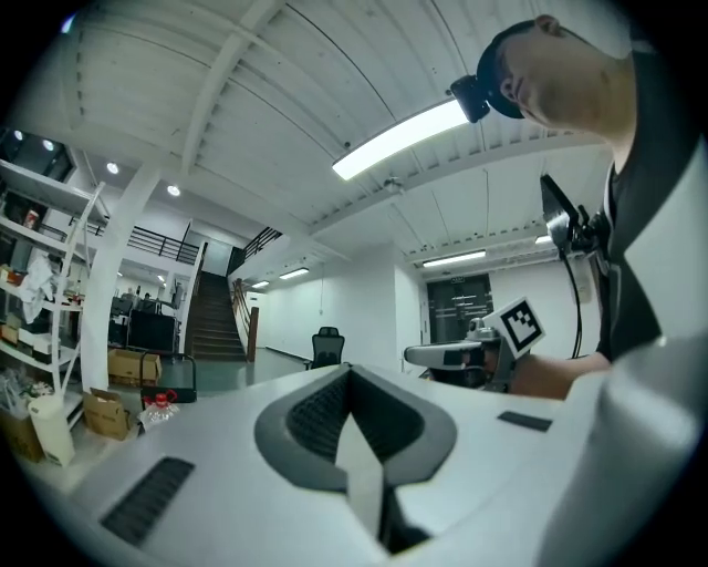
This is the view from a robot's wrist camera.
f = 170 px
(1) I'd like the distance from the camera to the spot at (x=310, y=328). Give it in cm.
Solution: ~417.4 centimetres
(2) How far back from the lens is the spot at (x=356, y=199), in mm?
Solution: ~2164 millimetres
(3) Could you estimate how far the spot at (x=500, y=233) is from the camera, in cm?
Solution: ~254.0 centimetres
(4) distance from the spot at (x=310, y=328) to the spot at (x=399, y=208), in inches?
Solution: ~135.5 inches
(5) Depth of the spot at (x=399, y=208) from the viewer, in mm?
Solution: ~2303 millimetres
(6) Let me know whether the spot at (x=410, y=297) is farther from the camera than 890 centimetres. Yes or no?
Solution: no
